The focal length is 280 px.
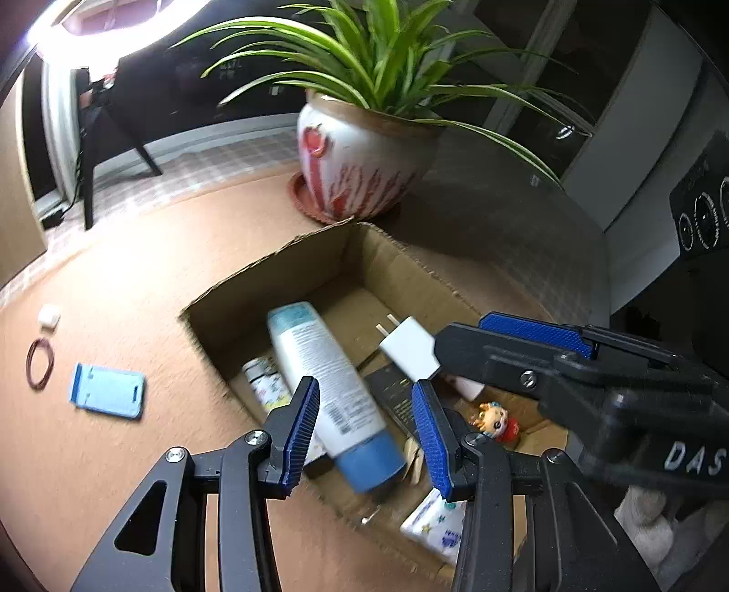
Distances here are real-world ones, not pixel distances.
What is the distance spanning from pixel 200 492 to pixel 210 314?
0.417 ft

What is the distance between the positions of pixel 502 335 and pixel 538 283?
39.4 cm

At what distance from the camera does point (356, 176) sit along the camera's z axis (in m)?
0.249

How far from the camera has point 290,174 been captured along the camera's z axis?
1.200 ft

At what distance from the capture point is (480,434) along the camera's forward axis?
7.6 centimetres

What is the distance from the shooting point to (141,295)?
0.200 metres

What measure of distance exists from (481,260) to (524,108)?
4.269ft

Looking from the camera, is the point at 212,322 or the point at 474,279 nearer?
the point at 212,322

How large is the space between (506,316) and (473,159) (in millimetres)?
756

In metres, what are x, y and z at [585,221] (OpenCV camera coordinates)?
(0.913, -0.370, 0.853)

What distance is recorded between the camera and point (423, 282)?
8.96 inches

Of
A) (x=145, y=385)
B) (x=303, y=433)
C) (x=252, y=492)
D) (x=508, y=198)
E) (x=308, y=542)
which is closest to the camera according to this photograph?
(x=252, y=492)

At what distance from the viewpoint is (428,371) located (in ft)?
0.664

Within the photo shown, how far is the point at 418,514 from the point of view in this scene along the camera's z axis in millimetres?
147

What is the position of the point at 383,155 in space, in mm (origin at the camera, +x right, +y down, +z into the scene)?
(16, -142, 229)

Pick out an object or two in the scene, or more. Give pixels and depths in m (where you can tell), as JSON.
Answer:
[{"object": "small white cube", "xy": [48, 316]}, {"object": "white-and-blue bottle", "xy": [328, 378], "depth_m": 0.179}, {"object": "red rubber band", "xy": [39, 364]}, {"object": "blue phone stand", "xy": [106, 391]}, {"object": "potted spider plant", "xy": [359, 168], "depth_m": 0.240}, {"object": "open cardboard box", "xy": [283, 259], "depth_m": 0.195}]

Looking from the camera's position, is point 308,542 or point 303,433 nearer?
point 303,433

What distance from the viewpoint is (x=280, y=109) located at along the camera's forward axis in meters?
0.465
